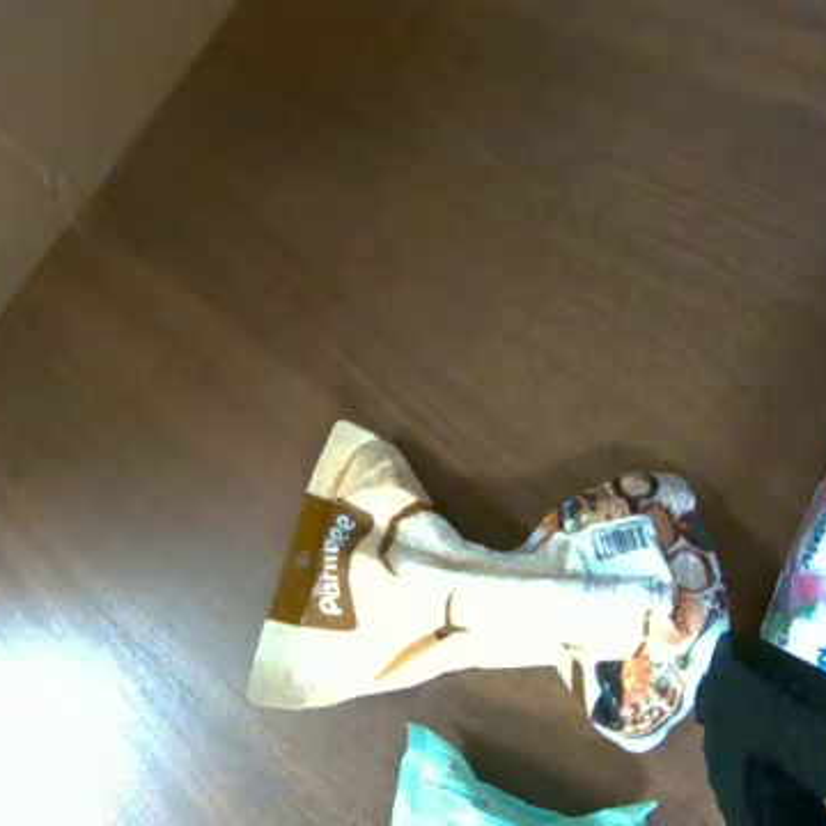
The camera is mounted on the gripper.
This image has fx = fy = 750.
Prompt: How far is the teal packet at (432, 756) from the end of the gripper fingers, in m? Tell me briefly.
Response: Looks like 0.285 meters.

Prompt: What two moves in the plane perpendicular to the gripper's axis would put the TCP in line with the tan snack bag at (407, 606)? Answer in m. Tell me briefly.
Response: Move the gripper 0.034 meters right and 0.169 meters down.

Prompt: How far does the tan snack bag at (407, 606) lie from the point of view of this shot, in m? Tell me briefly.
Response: Estimated at 0.360 meters.

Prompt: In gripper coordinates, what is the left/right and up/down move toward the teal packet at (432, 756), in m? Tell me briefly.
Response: Move 0.044 meters right and 0.223 meters down.

